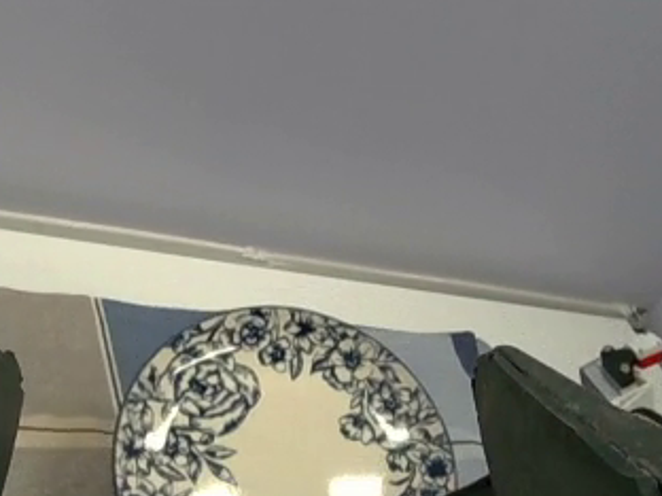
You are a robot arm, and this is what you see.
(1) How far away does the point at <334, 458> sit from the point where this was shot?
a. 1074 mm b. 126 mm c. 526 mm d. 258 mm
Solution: c
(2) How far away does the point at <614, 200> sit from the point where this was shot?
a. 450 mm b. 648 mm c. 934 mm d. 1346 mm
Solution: c
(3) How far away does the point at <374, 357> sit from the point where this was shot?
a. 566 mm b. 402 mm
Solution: a
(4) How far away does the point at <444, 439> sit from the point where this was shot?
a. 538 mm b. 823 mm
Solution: a
